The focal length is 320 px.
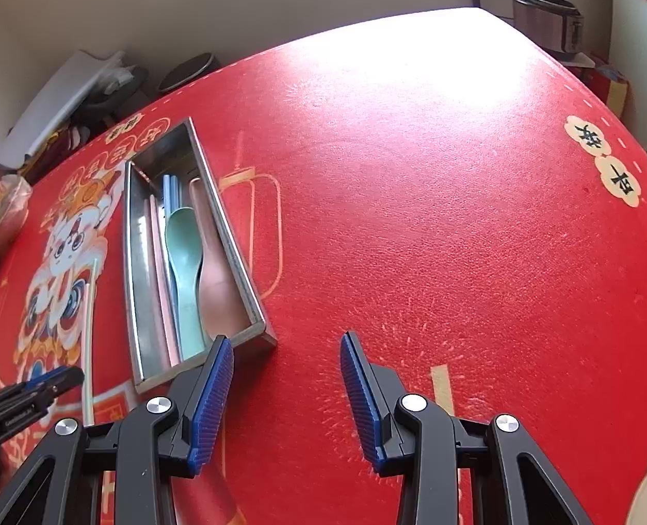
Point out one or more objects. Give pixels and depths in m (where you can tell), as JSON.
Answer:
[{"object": "tray", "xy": [139, 261], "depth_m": 0.233}, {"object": "rice cooker", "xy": [547, 24]}, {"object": "green spoon", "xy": [180, 246], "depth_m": 0.246}, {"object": "pink spoon", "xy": [212, 277], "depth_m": 0.204}]

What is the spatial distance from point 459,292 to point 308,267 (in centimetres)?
10.3

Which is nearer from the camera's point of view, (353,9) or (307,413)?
(307,413)

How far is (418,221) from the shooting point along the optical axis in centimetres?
21.6

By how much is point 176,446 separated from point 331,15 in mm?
1311

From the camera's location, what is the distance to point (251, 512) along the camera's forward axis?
0.145 m

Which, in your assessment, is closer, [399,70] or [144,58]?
[399,70]

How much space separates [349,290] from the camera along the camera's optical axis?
20.5 cm

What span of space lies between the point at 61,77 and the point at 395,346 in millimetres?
1394

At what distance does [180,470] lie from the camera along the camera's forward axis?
0.184 feet

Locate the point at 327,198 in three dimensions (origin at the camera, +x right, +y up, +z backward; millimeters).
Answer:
(4, 50, -248)

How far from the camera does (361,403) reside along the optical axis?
8.7 cm

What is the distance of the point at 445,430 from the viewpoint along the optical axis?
0.068m

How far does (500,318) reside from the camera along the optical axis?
0.169m

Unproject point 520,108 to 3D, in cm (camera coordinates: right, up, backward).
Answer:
(19.9, 14.9, -24.4)

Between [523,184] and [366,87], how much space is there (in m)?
0.200

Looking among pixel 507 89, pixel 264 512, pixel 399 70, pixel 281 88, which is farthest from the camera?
pixel 281 88

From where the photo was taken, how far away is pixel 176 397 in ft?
0.248
